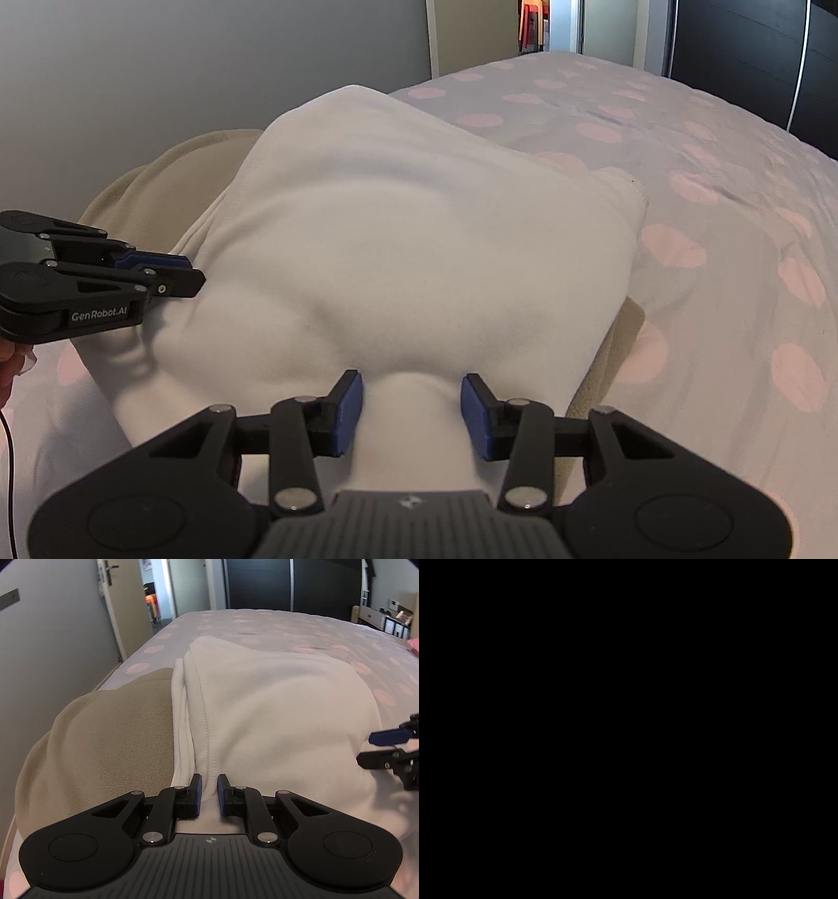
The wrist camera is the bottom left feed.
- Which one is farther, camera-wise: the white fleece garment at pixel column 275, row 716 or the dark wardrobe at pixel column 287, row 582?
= dark wardrobe
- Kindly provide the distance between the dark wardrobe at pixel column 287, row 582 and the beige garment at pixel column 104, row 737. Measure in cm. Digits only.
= 228.8
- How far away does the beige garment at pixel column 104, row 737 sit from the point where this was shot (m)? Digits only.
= 0.196
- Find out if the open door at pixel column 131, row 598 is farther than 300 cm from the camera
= no
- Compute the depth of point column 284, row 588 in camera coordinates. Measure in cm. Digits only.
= 155.2
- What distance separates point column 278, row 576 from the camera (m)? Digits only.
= 1.471
